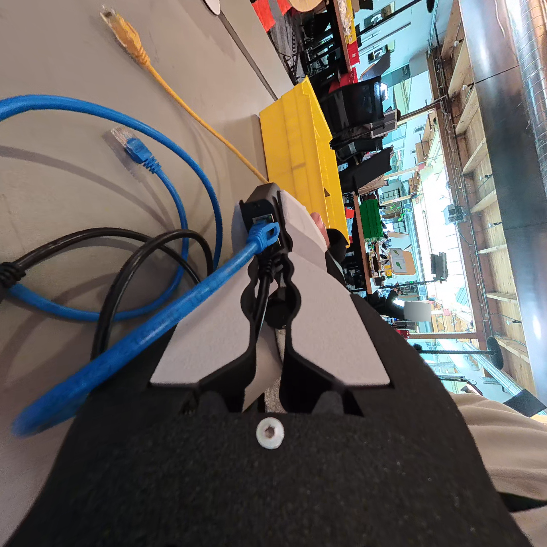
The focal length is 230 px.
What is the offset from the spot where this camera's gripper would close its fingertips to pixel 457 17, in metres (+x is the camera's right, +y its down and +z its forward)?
(3.943, -5.466, 4.760)

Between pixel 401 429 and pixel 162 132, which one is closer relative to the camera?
pixel 401 429

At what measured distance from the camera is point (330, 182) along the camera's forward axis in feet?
1.891

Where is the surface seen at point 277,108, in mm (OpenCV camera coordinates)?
(7, -301, 418)

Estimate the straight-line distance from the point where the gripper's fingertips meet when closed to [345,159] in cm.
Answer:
405.1

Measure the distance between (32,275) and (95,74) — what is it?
0.164 meters

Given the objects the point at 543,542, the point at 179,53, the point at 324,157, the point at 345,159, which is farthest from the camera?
the point at 345,159

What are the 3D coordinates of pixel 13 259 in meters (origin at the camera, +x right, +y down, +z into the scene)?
(-0.142, -0.008, 0.125)

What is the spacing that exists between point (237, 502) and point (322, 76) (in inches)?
141.73

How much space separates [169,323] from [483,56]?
5.584 metres

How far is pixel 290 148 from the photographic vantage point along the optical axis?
16.05 inches

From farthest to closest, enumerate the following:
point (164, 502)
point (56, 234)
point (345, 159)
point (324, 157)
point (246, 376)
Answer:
point (345, 159) > point (324, 157) > point (56, 234) > point (246, 376) > point (164, 502)

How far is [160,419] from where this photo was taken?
0.055 meters

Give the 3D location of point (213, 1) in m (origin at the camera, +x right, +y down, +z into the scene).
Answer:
(-0.091, -0.412, 0.348)

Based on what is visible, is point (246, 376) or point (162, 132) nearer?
point (246, 376)

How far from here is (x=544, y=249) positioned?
3.077m

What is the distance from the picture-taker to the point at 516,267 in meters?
3.287

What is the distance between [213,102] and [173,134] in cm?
11.7

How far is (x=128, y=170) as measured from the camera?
192 mm

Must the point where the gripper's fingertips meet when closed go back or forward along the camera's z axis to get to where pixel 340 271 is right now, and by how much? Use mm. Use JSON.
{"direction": "forward", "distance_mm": 48}

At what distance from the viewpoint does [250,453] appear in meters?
0.046

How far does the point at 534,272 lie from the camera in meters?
3.164

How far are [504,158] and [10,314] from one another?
4.931 m

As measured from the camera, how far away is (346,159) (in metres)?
3.605

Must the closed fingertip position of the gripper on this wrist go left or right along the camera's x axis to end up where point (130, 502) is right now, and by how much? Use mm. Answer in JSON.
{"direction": "left", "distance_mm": 23}

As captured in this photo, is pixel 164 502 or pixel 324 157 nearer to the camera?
pixel 164 502

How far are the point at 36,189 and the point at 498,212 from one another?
685.1 cm
